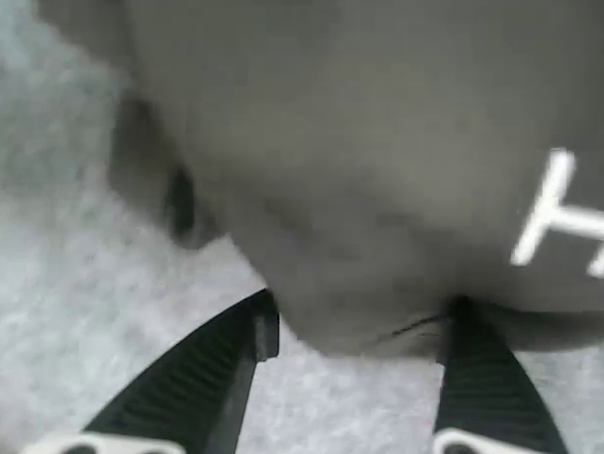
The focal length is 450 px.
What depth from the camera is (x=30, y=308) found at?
0.14 metres

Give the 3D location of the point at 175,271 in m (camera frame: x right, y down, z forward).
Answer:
(-0.037, 0.013, 0.131)

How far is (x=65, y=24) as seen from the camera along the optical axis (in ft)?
0.33

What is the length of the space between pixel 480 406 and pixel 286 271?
0.194 feet

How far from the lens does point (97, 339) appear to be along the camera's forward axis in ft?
0.49

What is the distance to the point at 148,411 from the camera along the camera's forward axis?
0.276 feet

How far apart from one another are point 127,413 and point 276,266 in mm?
53

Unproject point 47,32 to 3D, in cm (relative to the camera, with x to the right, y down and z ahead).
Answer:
(-5.7, -4.4, 10.1)

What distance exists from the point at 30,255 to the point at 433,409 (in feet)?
0.45

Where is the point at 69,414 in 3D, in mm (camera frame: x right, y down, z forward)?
(-88, 71, 170)

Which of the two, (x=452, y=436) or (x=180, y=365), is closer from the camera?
(x=452, y=436)

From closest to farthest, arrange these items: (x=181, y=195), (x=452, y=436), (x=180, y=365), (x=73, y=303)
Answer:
(x=452, y=436) < (x=180, y=365) < (x=181, y=195) < (x=73, y=303)

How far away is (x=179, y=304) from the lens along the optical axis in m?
0.14

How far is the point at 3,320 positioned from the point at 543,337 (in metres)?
0.17

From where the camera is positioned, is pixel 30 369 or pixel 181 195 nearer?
pixel 181 195

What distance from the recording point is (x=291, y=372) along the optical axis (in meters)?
0.15

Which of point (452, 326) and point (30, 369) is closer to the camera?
point (452, 326)

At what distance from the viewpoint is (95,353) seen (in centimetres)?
15.2

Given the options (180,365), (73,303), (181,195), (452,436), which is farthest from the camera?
(73,303)

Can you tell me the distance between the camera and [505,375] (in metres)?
0.09

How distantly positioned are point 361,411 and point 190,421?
87mm

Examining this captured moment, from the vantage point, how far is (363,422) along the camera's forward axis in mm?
157

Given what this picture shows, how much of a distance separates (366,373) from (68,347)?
0.10 metres
